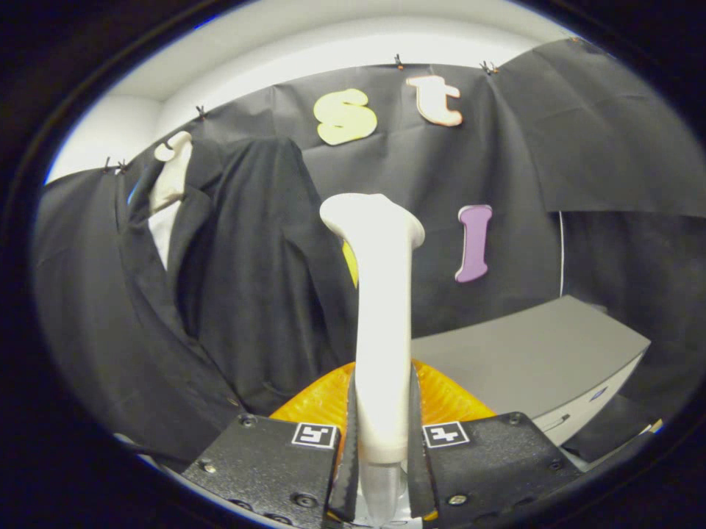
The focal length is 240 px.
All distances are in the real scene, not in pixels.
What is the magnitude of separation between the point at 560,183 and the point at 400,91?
2.125 ft

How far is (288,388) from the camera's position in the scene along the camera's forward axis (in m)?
0.256

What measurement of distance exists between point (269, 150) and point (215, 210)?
0.104 metres

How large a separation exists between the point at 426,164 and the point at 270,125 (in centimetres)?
55.0

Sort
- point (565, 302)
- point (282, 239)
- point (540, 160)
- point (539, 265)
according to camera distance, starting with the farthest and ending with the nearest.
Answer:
point (539, 265)
point (540, 160)
point (565, 302)
point (282, 239)

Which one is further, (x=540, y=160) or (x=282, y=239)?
(x=540, y=160)

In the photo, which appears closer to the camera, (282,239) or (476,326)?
(282,239)

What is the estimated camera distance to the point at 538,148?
0.513 m

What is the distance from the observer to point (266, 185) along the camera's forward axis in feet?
0.803

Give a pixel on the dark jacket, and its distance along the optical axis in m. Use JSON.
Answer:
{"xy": [232, 293], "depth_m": 0.249}

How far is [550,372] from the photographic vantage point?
0.769 ft

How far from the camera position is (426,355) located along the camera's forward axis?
41.7cm

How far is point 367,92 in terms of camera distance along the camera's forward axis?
59.4cm

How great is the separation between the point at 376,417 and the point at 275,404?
25.7 cm

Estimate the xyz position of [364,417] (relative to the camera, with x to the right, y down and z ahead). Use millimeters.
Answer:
(2, 82, 88)

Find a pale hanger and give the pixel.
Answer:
[170,173]

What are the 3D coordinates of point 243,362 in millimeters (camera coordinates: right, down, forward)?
(-147, 142, 257)

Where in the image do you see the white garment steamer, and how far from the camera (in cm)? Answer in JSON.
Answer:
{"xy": [380, 322], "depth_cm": 11.9}

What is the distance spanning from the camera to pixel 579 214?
507 millimetres

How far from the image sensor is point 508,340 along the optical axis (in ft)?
1.213
